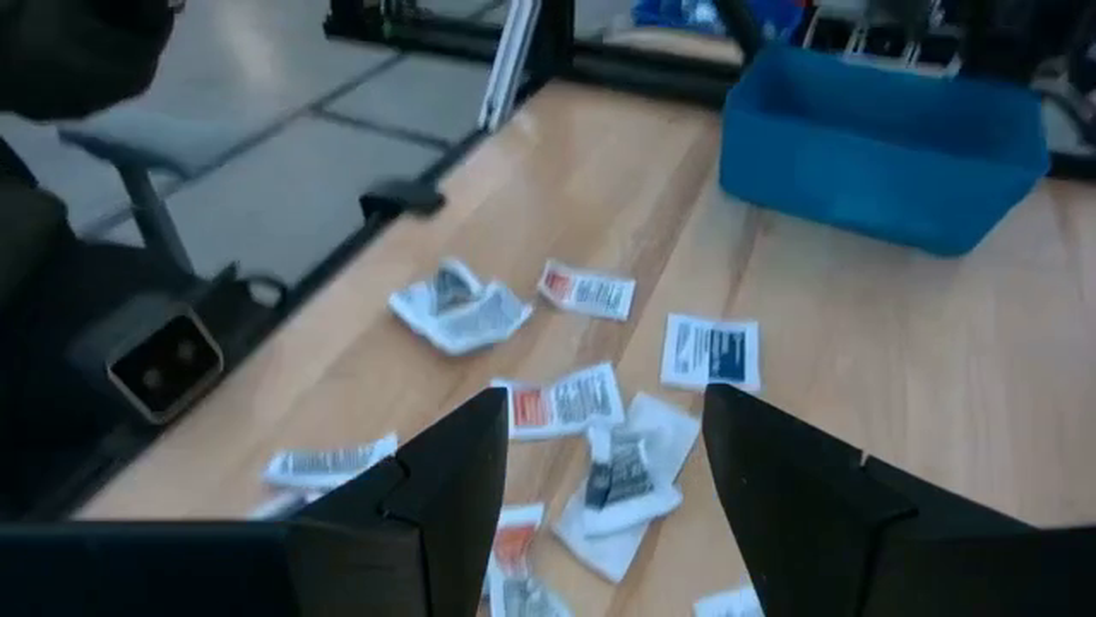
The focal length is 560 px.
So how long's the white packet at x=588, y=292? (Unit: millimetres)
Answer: 55
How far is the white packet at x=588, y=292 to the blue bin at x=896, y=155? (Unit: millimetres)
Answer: 198
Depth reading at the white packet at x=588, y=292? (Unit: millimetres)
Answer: 332
